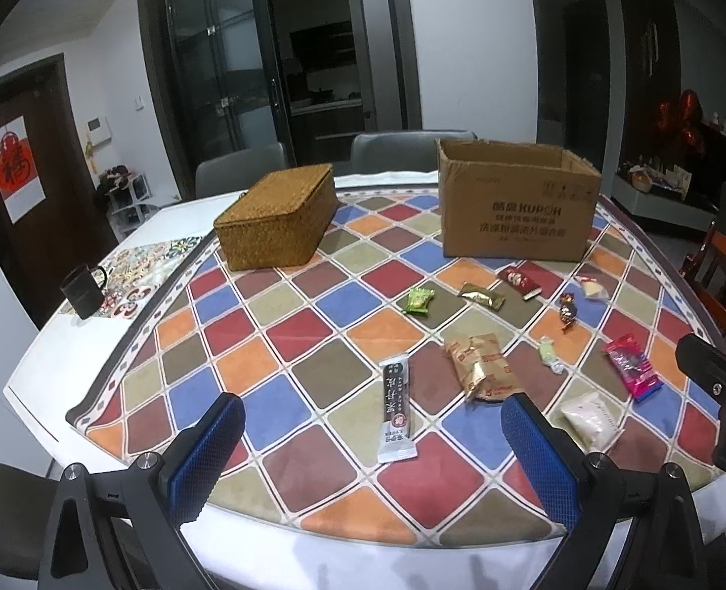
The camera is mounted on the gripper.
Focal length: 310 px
So how far away from us is the spot at (415, 242) in this picture in meters? A rough figure will do.
=> Roughly 0.50 m.
Using depth, how far is the spot at (485, 268) from the spot at (210, 170) in meters? A rough figure will do.
=> It's about 0.99 m.
Looking at this photo, what's the depth of the spot at (575, 348) in meters? A rough figure will do.
=> 0.29 m from the camera.
